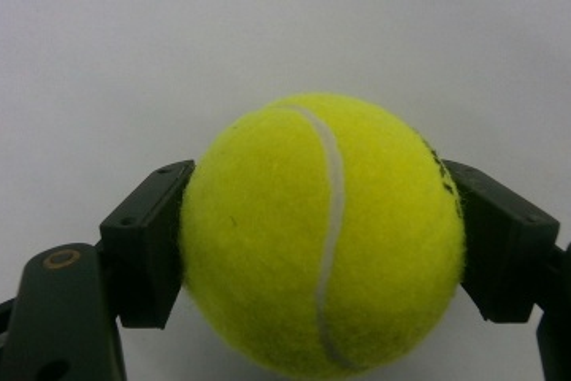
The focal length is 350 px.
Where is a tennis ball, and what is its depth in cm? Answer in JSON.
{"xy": [322, 234], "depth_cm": 6.5}
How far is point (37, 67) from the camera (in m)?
0.126
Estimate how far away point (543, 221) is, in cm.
7.0
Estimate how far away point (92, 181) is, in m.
0.124
